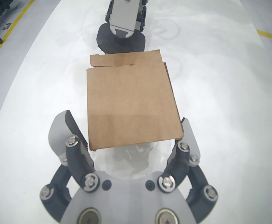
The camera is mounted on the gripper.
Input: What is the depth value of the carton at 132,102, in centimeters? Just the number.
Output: 9.5
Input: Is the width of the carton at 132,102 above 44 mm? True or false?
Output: true
